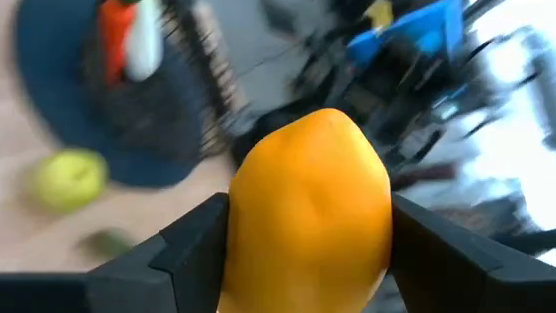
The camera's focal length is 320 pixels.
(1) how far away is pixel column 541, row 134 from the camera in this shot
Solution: About 3.616m from the camera.
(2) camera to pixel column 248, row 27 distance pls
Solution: It's roughly 3.244m from the lens.
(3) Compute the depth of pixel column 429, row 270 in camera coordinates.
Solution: 0.076m, roughly.
